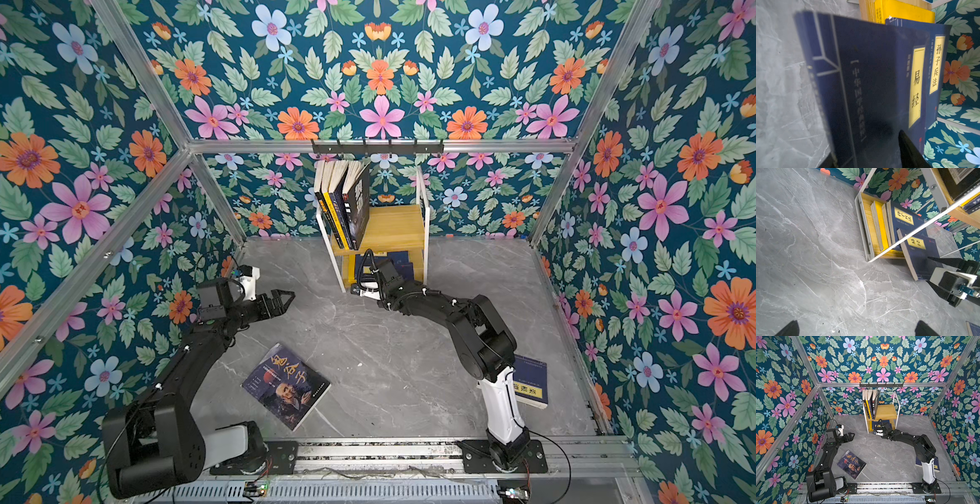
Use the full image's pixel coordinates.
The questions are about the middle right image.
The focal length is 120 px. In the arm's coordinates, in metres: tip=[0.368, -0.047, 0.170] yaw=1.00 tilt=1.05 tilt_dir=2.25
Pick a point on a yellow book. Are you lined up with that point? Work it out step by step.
Yellow book: pixel (881, 225)
Where the gripper would land, going straight down: (814, 329)
Error right in the picture ≈ 0.127 m
Error up in the picture ≈ 0.236 m
Picture right, in the arm's axes = (cos(yaw), sin(yaw)) = (cos(1.00), sin(1.00)) = (0.540, 0.841)
Picture up, in the arm's axes = (-sin(yaw), cos(yaw)) = (-0.841, 0.540)
Move = error right × picture right + error up × picture up = 0.127 × (0.540, 0.841) + 0.236 × (-0.841, 0.540) = (-0.130, 0.234) m
Goal = tip + move = (0.368, -0.047) + (-0.130, 0.234) = (0.238, 0.187) m
Distance to move = √((-0.130)² + 0.234²) = 0.268 m
Lined up (within 0.02 m)? 0.268 ≥ 0.02, so no
